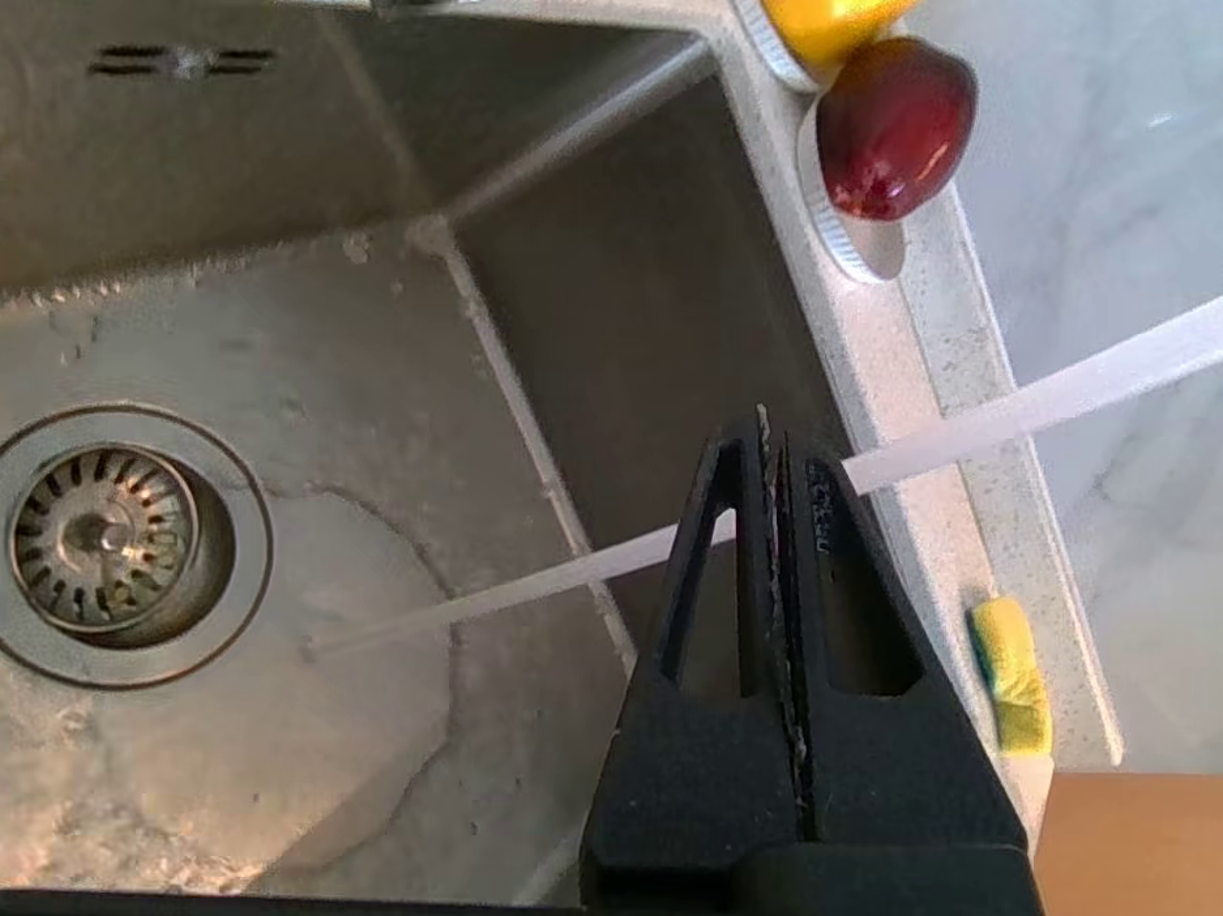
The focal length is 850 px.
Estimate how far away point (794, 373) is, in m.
0.48
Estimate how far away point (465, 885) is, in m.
0.45
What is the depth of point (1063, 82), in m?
0.47
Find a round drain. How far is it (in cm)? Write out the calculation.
Position in the image: (112, 543)
Endpoints: (114, 409), (114, 687)
Apparent size = 687 - 409 = 278 px
Real size ≈ 12.0 cm
Distance = focal length × real size / apparent size = 850 × 12.0 / 278 = 36.7 cm
